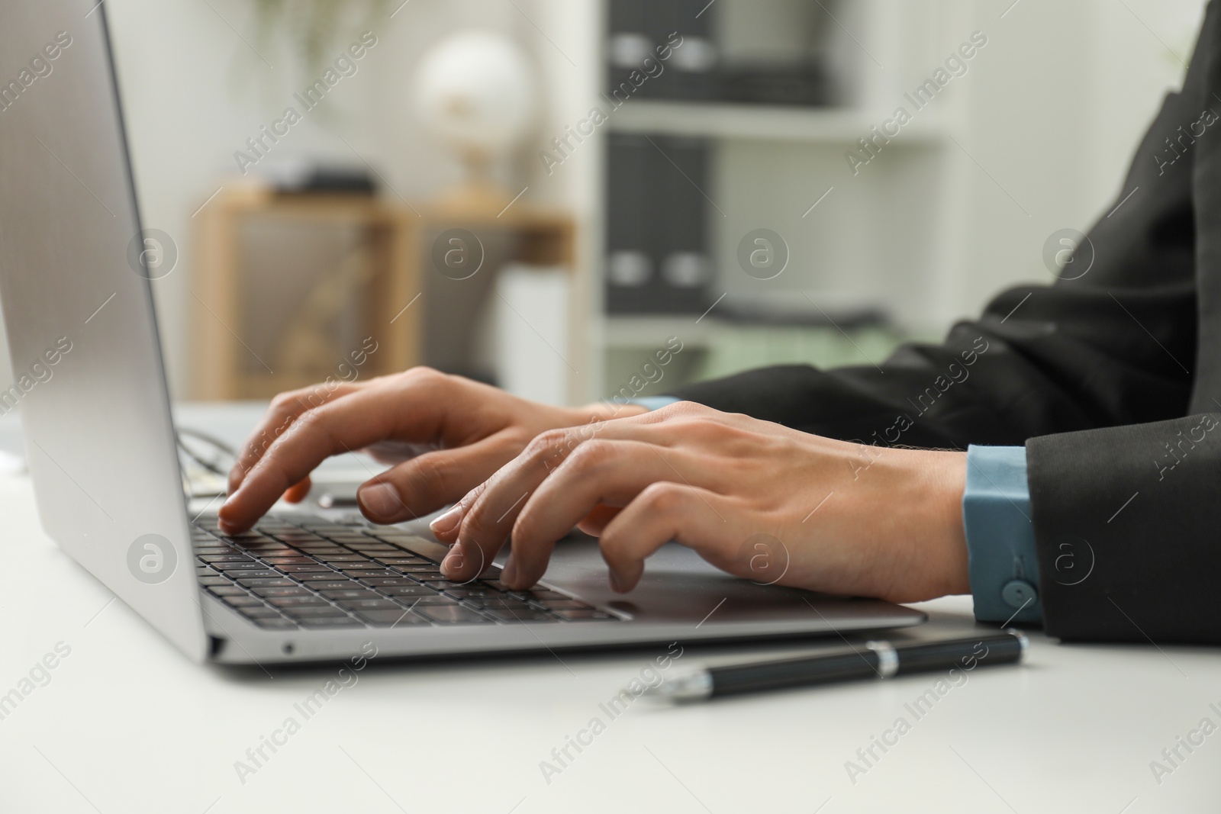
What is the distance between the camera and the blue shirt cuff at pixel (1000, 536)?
About 62.1 centimeters.

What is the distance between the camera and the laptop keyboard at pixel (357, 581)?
About 60.3 centimeters.

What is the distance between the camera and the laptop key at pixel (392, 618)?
About 55.3 centimeters.

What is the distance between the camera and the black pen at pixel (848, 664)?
About 54.7 centimeters.

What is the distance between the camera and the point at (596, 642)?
About 56.2 centimeters.

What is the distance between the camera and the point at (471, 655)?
About 55.7 centimeters.

